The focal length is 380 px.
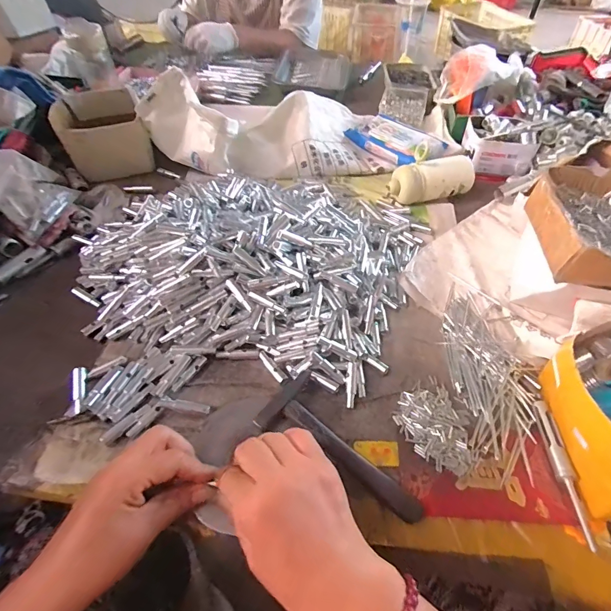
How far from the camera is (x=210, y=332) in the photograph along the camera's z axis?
0.473m

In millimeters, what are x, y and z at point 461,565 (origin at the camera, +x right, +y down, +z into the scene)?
(134, 221, 322)

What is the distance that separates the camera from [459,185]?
0.639 metres

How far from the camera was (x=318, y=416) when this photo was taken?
416 mm

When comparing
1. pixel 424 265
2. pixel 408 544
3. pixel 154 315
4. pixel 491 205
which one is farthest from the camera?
pixel 491 205

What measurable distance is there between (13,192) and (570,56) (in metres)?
1.168

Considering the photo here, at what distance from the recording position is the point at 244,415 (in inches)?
15.75

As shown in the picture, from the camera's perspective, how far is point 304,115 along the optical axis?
0.697 meters

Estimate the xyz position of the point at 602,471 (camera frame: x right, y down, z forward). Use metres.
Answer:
(0.262, 0.146, 0.319)

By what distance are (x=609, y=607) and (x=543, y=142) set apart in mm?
704

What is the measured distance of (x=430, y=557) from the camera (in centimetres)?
33.0

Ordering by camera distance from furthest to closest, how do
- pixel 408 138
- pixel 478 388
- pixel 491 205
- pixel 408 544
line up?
pixel 408 138, pixel 491 205, pixel 478 388, pixel 408 544

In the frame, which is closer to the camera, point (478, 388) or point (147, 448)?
point (147, 448)

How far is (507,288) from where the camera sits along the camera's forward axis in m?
0.527

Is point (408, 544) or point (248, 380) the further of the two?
point (248, 380)

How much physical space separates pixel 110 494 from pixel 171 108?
622mm

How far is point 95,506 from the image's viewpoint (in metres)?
0.302

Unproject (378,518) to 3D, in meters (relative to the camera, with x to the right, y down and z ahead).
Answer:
(0.068, 0.192, 0.347)

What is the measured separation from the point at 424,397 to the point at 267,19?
129.7 centimetres

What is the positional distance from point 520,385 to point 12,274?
0.678 m

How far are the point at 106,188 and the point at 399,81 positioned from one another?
0.811m

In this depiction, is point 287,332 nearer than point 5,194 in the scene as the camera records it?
Yes

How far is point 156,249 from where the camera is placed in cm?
49.7
